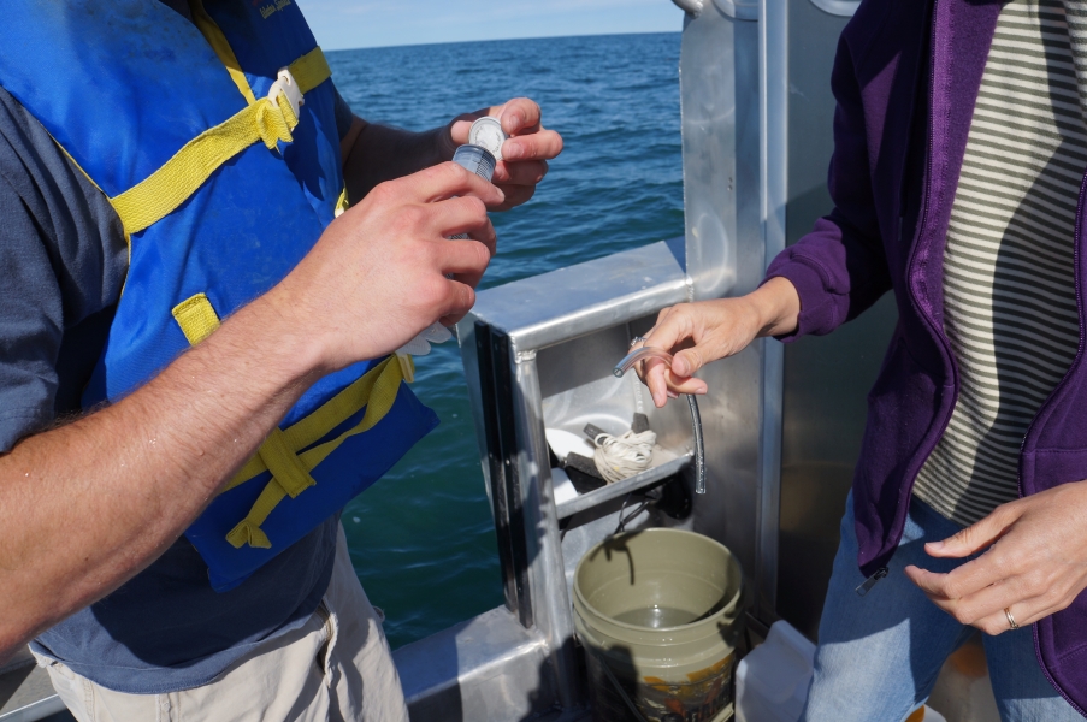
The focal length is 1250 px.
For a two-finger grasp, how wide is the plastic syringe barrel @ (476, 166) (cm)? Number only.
3.2

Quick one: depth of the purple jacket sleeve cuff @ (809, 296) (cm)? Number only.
107.4

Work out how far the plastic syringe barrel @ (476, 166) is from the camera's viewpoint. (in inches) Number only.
37.5

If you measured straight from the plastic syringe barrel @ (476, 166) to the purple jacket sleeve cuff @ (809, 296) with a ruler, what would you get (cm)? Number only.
31.9

